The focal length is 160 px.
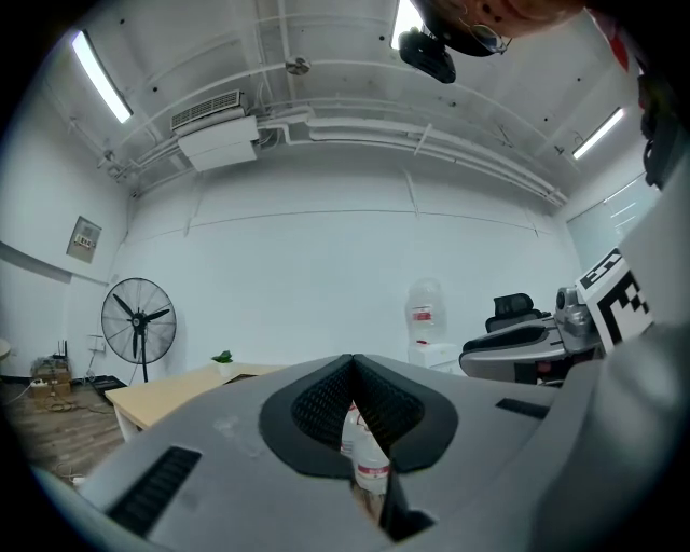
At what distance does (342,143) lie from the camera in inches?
70.43

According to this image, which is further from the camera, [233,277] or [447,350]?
[233,277]

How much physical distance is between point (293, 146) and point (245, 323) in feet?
7.172

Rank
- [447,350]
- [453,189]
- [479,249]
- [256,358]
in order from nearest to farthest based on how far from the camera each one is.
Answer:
[447,350]
[256,358]
[479,249]
[453,189]

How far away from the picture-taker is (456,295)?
1381 mm

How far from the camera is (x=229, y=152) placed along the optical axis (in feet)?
4.107

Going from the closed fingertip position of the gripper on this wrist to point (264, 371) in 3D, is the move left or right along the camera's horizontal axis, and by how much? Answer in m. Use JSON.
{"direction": "left", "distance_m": 0.575}

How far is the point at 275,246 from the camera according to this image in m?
1.368

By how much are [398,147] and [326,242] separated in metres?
1.242

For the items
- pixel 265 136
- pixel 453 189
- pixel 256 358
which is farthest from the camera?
pixel 453 189

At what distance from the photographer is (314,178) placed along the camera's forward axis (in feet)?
5.301

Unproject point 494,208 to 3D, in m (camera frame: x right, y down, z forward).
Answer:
(2.120, -0.972, 1.788)

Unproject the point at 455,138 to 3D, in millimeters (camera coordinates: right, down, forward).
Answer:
(1101, -1406, 1186)

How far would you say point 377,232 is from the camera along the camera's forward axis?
4.866 ft

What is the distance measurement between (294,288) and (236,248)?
702mm

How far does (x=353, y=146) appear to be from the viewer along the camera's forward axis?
5.959 feet

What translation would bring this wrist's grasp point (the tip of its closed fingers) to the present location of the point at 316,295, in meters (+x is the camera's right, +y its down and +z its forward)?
(-0.260, 0.110, 1.174)

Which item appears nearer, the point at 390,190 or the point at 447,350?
the point at 447,350

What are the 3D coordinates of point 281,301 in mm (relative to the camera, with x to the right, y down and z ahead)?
(-530, 208, 1248)

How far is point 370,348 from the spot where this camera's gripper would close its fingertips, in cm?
122.4

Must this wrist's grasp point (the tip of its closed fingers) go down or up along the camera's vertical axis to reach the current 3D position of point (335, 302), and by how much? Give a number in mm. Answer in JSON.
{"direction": "down", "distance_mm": 161}

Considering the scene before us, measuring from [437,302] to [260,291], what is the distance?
1.382m

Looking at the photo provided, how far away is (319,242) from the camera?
141.0 cm

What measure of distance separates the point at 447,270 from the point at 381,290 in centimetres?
72.8

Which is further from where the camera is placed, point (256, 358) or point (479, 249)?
point (479, 249)

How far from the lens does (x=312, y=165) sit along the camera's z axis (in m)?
1.674

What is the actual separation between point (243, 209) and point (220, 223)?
280 millimetres
